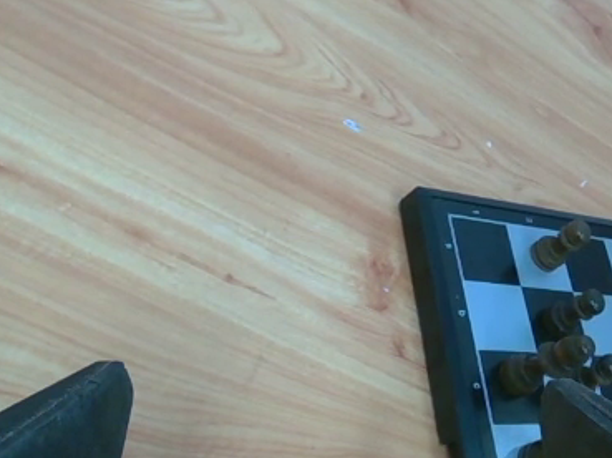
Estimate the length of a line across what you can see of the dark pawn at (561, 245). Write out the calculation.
Real span ≈ 2.8 cm
Endpoints: (534, 261), (589, 231)
Apparent span = √((589 - 534)² + (261 - 231)²) = 63 px
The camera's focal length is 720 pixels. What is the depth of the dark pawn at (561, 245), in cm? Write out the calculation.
Distance from the camera = focal length · real span / apparent span = 720 · 2.8 / 63 = 32.0 cm
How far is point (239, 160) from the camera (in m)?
0.30
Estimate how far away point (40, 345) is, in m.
0.23
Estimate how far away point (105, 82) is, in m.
0.29
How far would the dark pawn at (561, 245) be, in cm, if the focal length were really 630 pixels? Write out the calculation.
Distance from the camera = focal length · real span / apparent span = 630 · 2.8 / 63 = 28.0 cm
